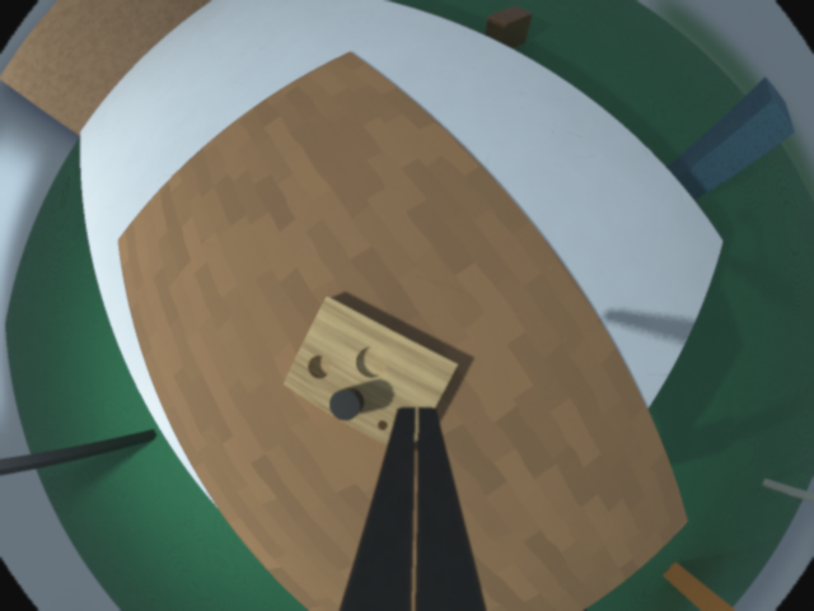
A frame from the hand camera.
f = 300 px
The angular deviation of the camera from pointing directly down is 9 degrees.
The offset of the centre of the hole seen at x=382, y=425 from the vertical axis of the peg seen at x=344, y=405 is 3 centimeters.
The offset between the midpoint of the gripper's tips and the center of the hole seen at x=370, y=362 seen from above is 4 centimeters.
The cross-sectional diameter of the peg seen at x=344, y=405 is 2 centimeters.
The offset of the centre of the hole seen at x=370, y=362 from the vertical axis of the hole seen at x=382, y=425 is 4 centimeters.
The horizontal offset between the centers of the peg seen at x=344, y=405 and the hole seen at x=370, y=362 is 3 centimeters.
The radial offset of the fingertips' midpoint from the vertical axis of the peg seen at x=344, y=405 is 5 centimeters.
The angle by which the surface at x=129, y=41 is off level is 90 degrees.
